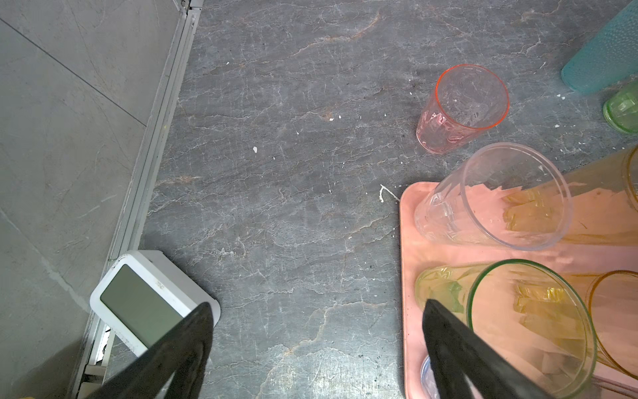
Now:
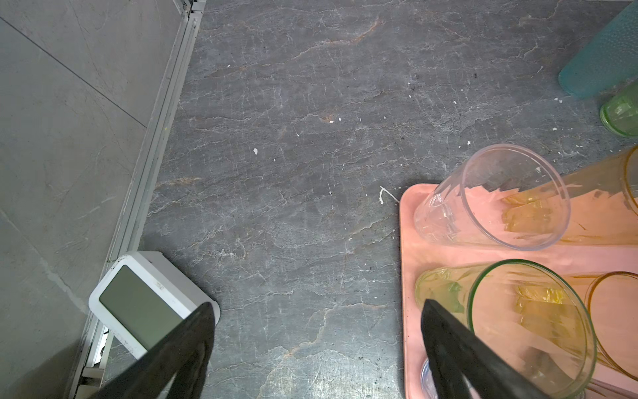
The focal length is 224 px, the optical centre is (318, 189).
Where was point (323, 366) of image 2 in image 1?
[323, 364]
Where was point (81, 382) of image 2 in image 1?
[83, 380]
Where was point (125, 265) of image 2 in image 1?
[125, 264]
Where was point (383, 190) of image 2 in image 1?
[383, 188]
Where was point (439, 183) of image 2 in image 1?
[439, 181]
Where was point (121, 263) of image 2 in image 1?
[121, 262]
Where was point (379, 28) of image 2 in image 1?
[380, 24]
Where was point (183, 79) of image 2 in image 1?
[182, 77]
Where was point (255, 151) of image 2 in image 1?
[255, 149]
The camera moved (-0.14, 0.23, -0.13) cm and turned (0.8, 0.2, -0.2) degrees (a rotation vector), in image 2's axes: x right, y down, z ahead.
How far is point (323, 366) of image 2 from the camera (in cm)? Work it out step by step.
Match in image 1: (323, 364)
Lens distortion: small, but non-square pixels can throw off triangulation
Estimated depth ≈ 27.4 cm
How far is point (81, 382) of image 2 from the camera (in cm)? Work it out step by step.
Match in image 1: (83, 380)
Lens distortion: small, but non-square pixels can throw off triangulation
Estimated depth ≈ 29.6 cm
